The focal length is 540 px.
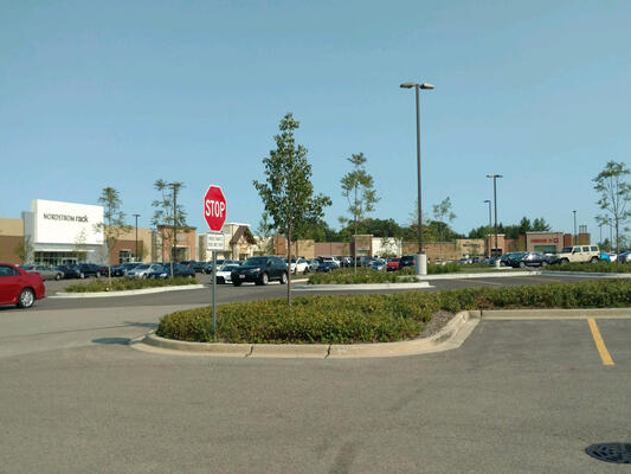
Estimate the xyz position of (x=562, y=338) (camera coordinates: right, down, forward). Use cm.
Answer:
(451, 185, 997)

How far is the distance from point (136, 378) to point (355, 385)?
3013 millimetres

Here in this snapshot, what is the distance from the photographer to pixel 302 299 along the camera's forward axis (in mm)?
13535

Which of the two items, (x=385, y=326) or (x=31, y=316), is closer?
(x=385, y=326)

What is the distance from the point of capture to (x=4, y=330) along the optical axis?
1271 centimetres

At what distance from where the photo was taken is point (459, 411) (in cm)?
565

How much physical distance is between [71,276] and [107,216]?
970 inches

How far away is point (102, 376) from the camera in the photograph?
7531mm

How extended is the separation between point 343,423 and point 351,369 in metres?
2.53

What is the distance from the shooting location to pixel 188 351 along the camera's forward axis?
9383 mm

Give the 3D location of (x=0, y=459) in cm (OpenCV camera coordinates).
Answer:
(-260, 184, 439)

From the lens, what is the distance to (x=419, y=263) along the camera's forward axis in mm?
28566

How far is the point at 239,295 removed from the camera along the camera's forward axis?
73.3ft

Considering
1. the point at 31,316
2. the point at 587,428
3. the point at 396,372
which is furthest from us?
the point at 31,316

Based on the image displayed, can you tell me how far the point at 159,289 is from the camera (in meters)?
27.8

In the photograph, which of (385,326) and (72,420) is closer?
(72,420)

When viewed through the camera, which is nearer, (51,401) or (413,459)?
(413,459)

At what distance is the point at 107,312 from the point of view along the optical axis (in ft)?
54.5

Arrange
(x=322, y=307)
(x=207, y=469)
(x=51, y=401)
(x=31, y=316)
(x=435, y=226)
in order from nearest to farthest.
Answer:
(x=207, y=469), (x=51, y=401), (x=322, y=307), (x=31, y=316), (x=435, y=226)

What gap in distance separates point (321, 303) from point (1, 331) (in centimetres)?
757

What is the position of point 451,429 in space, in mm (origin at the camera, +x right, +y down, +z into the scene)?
(1267, 1793, 5067)

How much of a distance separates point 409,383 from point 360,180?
2886 cm

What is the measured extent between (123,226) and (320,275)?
583 inches
